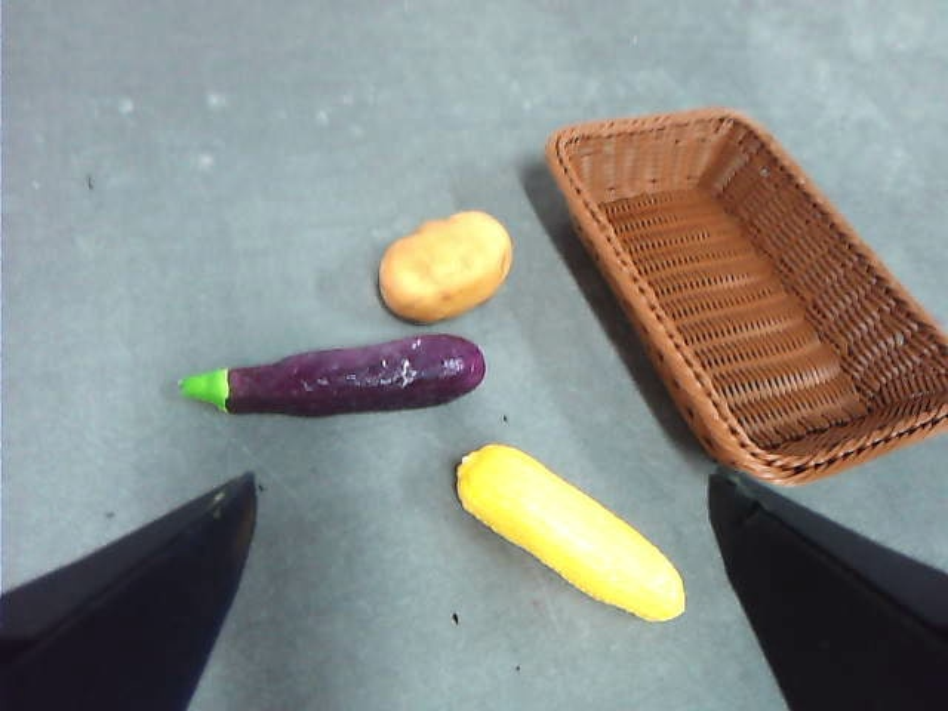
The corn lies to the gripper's right.
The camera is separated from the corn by 13.4 inches.
